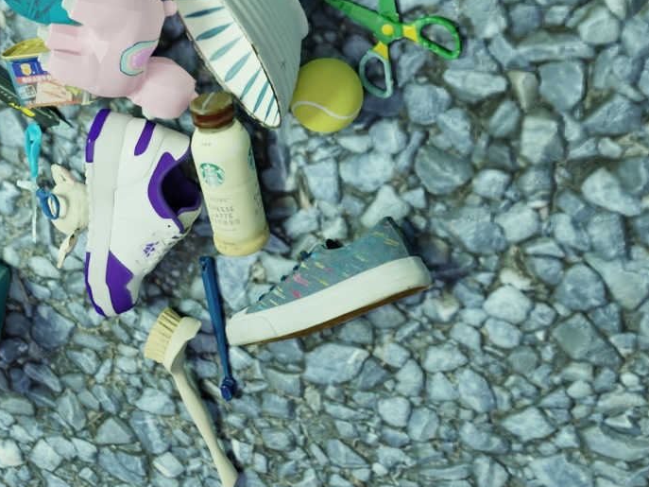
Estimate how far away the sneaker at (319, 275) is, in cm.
86.3
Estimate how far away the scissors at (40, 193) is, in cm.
91.3
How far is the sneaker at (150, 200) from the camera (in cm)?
88.6
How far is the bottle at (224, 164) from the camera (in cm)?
82.7
